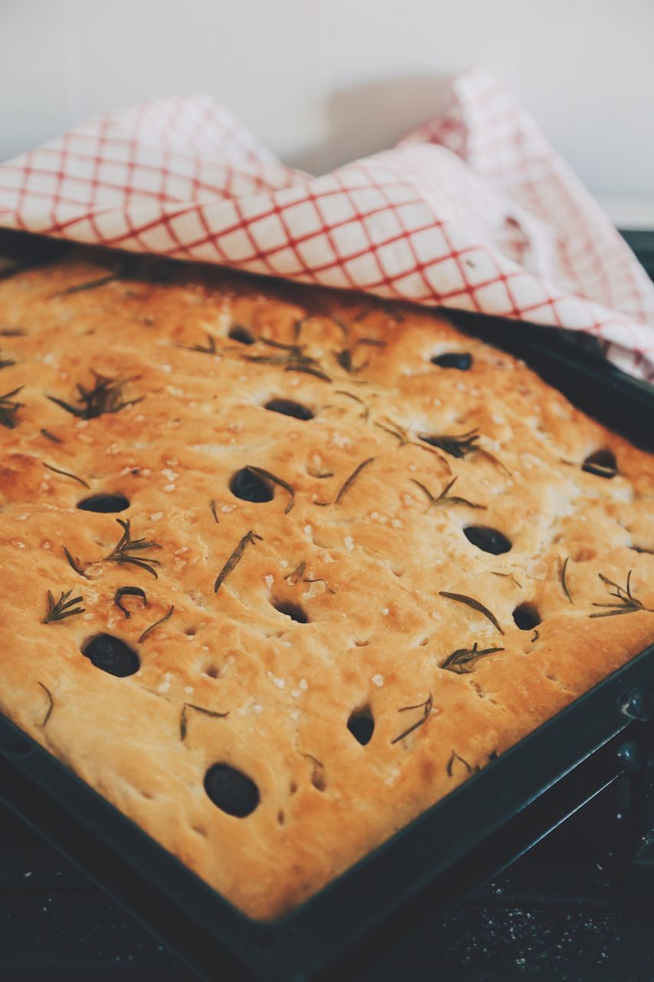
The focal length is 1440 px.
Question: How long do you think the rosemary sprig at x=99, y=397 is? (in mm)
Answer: approx. 36 mm

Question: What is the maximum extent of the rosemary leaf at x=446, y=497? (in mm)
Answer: approx. 29 mm

